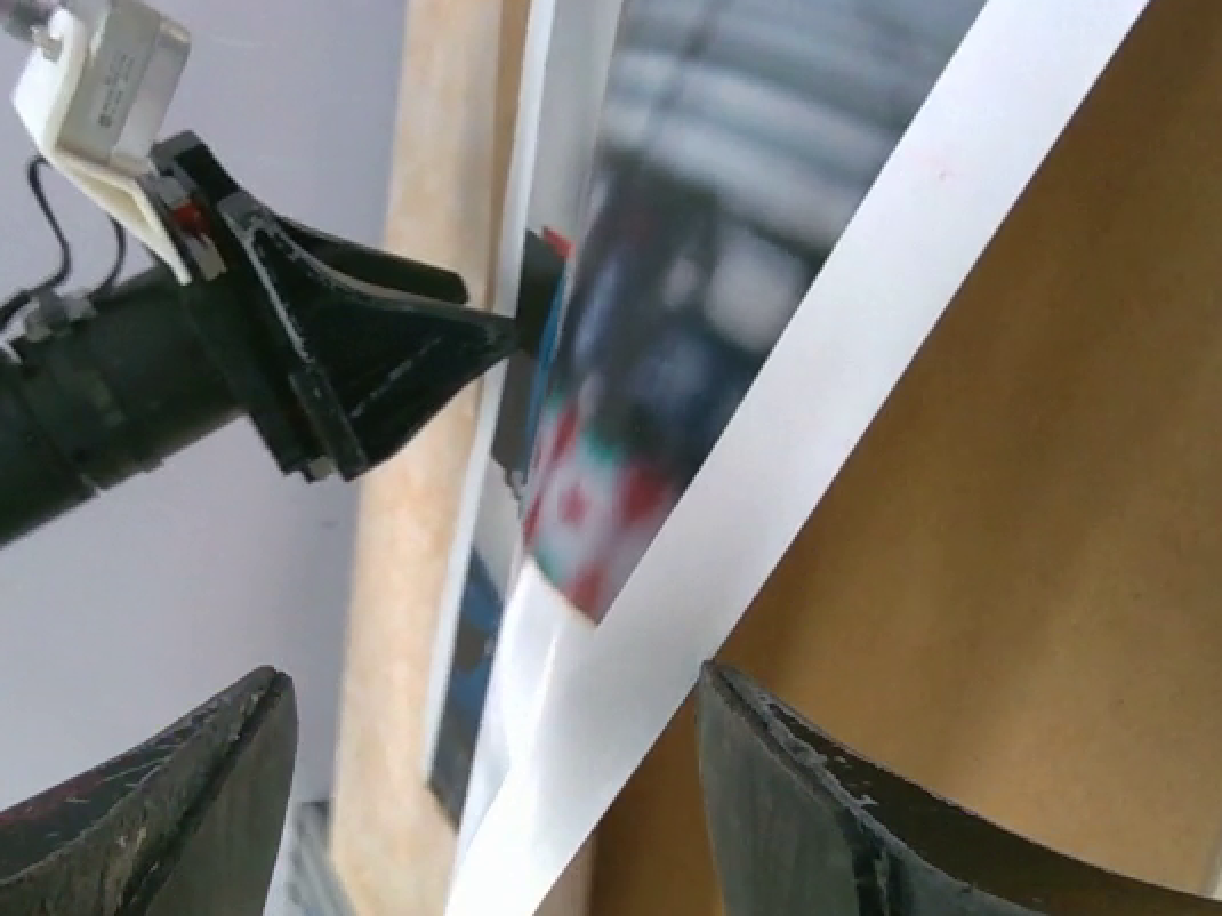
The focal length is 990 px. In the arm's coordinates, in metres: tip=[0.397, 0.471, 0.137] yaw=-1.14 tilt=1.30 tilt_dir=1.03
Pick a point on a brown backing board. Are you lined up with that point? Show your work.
Brown backing board: at (1022, 611)
Going straight down, the gripper lands at: (984, 664)
Gap right in the picture ~ 0.009 m
Gap up in the picture ~ 0.011 m
Picture right, in the arm's axes = (cos(yaw), sin(yaw)) = (cos(-1.14), sin(-1.14)) = (0.418, -0.909)
Picture up, in the arm's axes = (-sin(yaw), cos(yaw)) = (0.909, 0.418)
Move = gap right * picture right + gap up * picture up = 0.009 * (0.418, -0.909) + 0.011 * (0.909, 0.418) = (0.014, -0.004) m
Target = tip + move = (0.397, 0.471) + (0.014, -0.004) = (0.411, 0.467) m
Distance to move = sqrt(0.014**2 + (-0.004)**2) = 0.015 m
Lined up (within 0.02 m)? 0.015 < 0.02, so yes
